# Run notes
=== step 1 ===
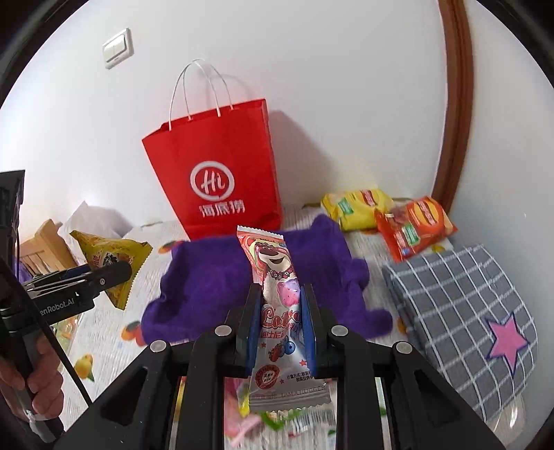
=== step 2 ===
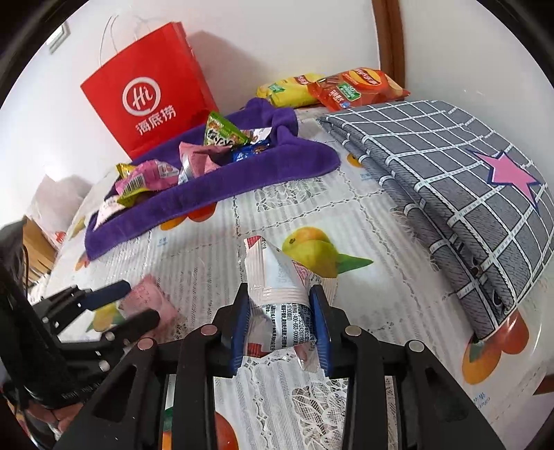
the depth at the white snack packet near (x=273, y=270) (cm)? Estimated at 11.1 cm.
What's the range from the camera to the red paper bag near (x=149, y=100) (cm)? The camera is 29.4 cm from the red paper bag near (x=149, y=100).
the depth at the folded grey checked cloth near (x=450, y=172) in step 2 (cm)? Looks like 15.1 cm.
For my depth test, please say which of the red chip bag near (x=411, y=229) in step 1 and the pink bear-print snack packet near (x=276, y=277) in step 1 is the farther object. The red chip bag lies farther out.
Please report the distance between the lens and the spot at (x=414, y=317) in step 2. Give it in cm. Estimated at 11.8 cm.
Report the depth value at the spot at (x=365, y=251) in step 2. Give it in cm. I'd estimate 16.1 cm.
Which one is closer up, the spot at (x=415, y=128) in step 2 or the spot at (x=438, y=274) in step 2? Going with the spot at (x=438, y=274) in step 2.
